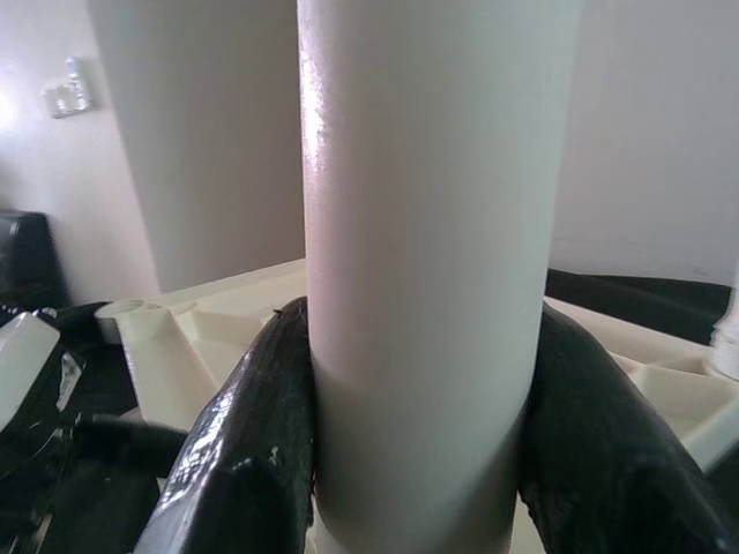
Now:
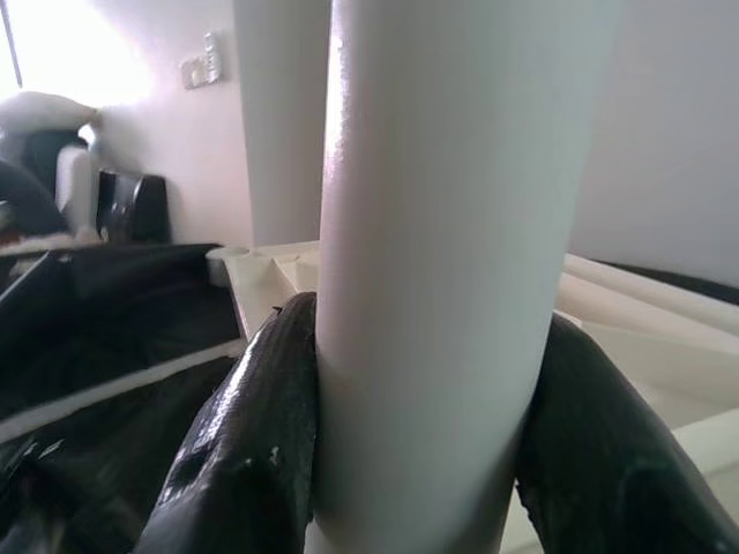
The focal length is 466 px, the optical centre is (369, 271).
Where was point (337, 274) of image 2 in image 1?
moved
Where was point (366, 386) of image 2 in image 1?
moved
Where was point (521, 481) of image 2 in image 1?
on the gripper
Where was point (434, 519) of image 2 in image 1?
moved
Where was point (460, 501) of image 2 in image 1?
moved
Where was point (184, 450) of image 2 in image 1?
on the gripper
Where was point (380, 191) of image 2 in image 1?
moved
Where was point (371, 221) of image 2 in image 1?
moved
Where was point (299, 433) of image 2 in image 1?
on the gripper
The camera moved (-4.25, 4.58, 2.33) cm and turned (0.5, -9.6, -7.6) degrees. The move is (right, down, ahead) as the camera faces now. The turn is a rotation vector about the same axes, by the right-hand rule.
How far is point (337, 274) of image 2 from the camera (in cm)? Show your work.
Match in image 1: it moved, so can't triangulate
Depth by eye ≈ 6.6 cm
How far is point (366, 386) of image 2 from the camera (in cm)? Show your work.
Match in image 1: it moved, so can't triangulate
Depth by eye ≈ 6.5 cm
